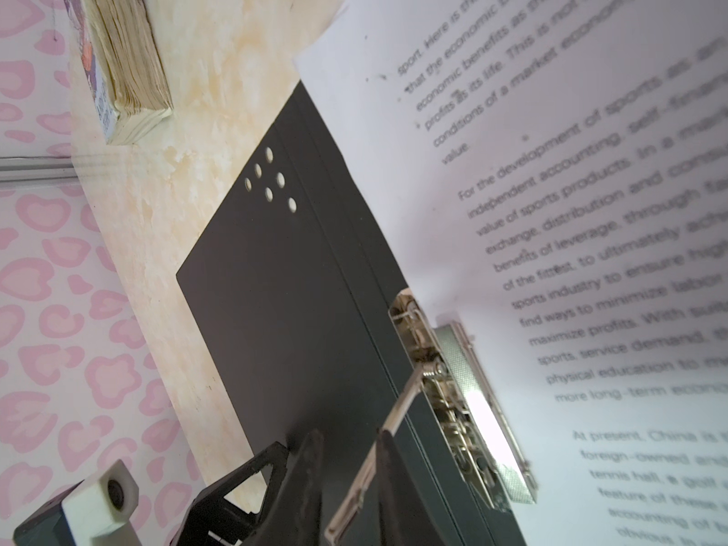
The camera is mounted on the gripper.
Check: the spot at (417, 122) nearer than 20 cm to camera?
yep

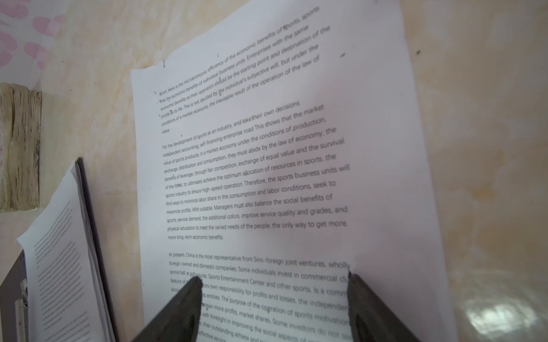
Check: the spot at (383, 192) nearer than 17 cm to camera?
yep

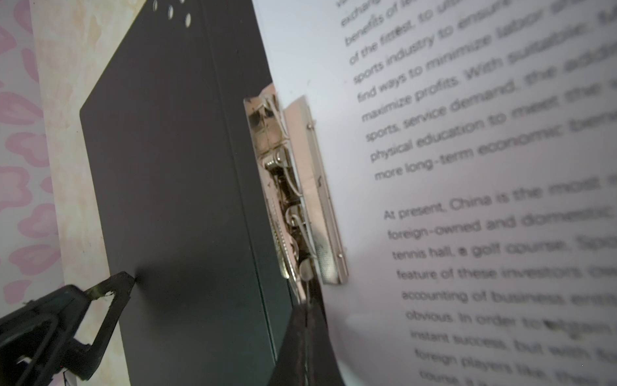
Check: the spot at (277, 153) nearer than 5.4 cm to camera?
nope

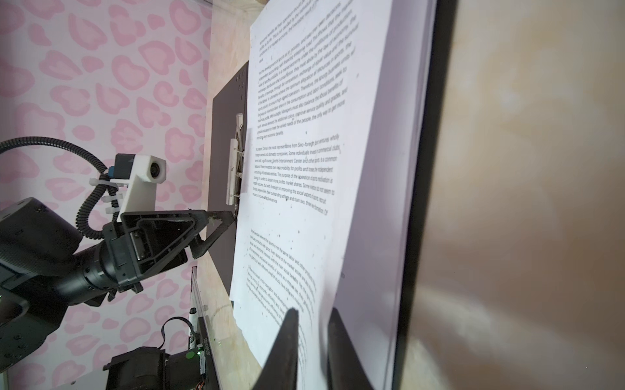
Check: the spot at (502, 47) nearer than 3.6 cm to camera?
nope

